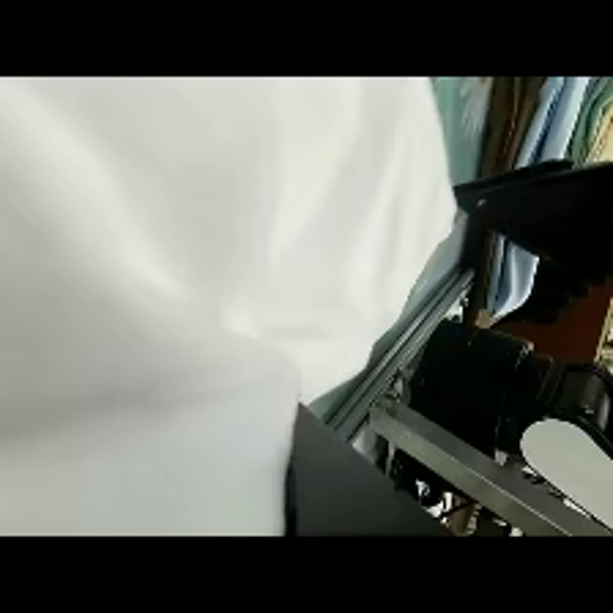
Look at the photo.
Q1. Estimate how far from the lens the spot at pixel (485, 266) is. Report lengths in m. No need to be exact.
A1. The depth is 0.61 meters.

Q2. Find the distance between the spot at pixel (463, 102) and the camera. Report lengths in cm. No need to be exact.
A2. About 47 centimeters from the camera.

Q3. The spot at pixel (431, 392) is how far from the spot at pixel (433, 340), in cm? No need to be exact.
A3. The distance is about 5 centimeters.

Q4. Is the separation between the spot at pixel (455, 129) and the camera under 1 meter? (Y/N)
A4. Y.

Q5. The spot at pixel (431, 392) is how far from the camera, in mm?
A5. About 545 millimeters.

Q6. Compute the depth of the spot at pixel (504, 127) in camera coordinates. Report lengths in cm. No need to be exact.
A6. I'd estimate 58 centimeters.

